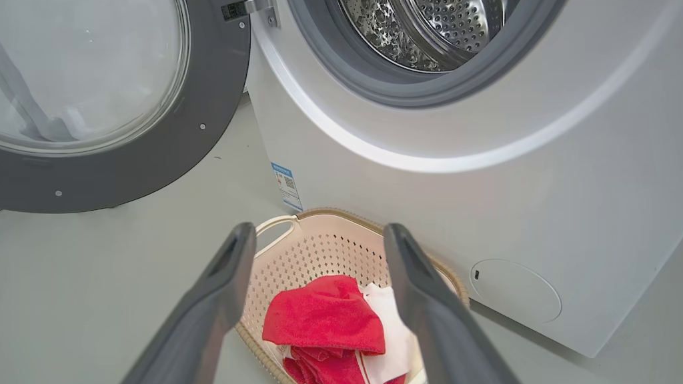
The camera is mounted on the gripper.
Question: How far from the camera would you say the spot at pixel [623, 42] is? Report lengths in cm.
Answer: about 25.9cm

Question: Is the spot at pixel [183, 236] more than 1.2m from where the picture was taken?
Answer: no

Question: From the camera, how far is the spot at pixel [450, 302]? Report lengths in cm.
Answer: about 8.2cm

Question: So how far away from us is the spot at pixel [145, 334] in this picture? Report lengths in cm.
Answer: about 50.0cm

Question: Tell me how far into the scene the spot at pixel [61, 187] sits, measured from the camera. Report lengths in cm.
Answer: about 36.4cm

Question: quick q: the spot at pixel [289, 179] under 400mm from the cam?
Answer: no

